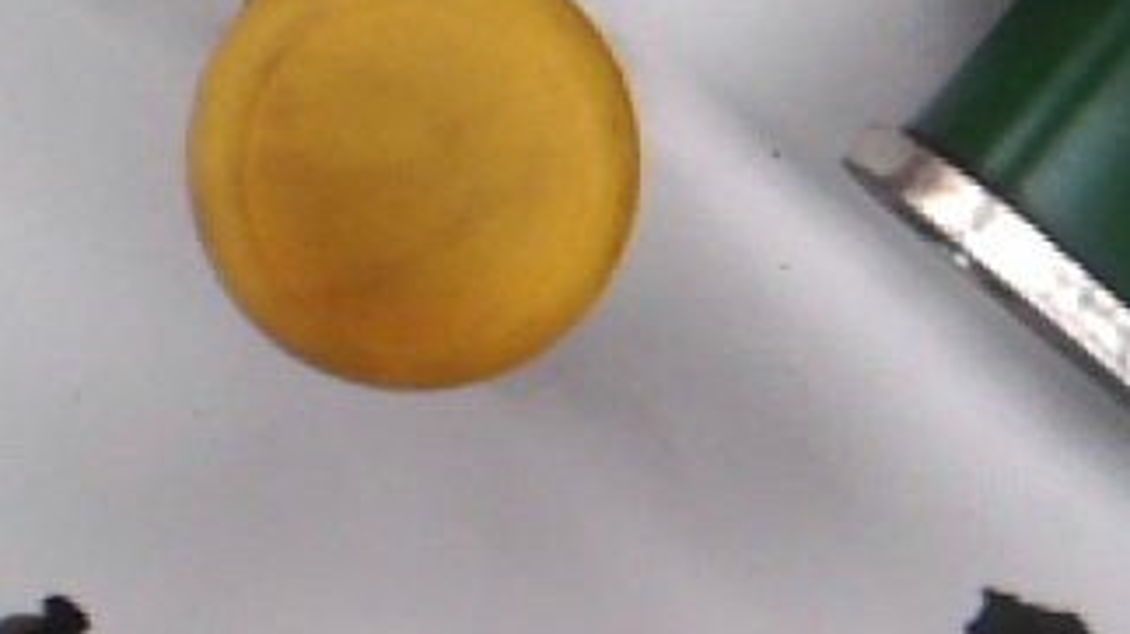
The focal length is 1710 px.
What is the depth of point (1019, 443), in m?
0.229
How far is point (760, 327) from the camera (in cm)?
22.3
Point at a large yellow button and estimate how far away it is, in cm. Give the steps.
Location: (414, 120)
Edges: (190, 162), (638, 162)
Apparent size = 638 - 190 = 448 px
True size ~ 3.8 cm
Depth = focal length * true size / apparent size = 1710 * 3.8 / 448 = 14.5 cm
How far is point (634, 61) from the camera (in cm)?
21.5
